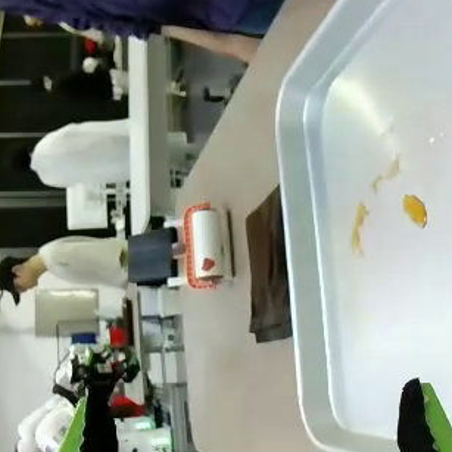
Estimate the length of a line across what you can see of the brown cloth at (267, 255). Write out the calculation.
Actual size ≈ 17.1 cm
Opposite edges: (265, 200), (271, 341)
Size in the image = √((271 − 265)² + (341 − 200)²) = 141 px
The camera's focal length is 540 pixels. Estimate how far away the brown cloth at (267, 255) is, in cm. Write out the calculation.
Depth = focal length × actual size / size in the image = 540 × 17.1 / 141 = 65.5 cm
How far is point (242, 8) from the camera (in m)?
0.724
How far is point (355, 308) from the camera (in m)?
0.447
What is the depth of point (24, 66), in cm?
563.5
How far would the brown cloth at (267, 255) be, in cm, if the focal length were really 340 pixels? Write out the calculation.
Depth = focal length × actual size / size in the image = 340 × 17.1 / 141 = 41.2 cm
